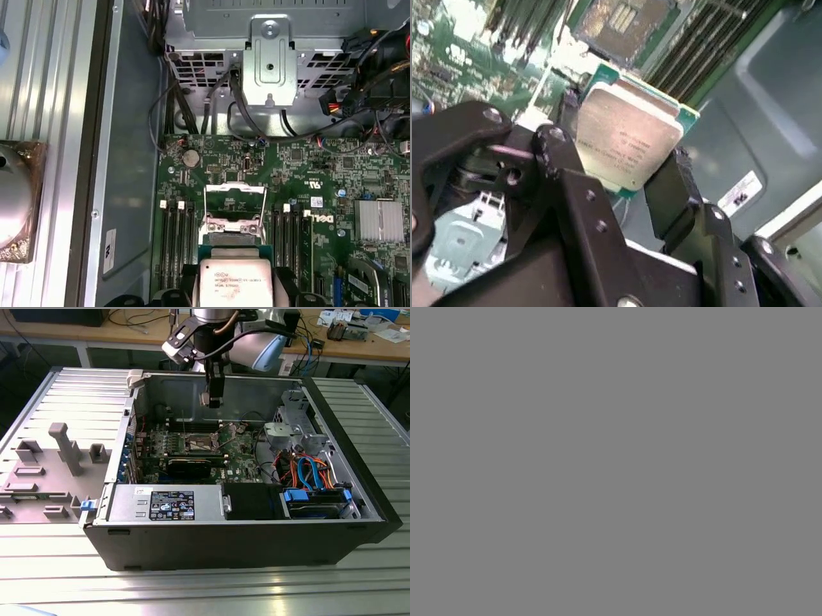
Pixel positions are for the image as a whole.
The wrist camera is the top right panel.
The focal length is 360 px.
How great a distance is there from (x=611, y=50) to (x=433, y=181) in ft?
0.67

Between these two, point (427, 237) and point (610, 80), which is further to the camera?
point (610, 80)

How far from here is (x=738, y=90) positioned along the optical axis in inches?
10.33

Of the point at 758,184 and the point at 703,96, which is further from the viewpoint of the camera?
the point at 703,96

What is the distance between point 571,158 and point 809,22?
0.21 metres

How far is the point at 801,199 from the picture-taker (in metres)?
0.16

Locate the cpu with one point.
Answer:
(628,132)

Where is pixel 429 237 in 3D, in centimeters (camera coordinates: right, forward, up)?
(-3.3, 6.1, -1.5)

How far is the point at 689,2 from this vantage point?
0.25 meters

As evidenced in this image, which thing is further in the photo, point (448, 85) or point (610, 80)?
point (448, 85)

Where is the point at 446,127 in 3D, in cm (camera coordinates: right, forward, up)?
(-4.3, 8.7, 0.7)

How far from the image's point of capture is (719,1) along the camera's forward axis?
0.828 ft

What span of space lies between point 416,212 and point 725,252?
0.253 ft

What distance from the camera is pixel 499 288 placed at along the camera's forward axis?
2.41 inches

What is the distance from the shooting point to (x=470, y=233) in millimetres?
261

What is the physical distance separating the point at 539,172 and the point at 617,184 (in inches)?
2.38

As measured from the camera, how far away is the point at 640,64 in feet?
0.90

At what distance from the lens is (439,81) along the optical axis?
0.910 ft
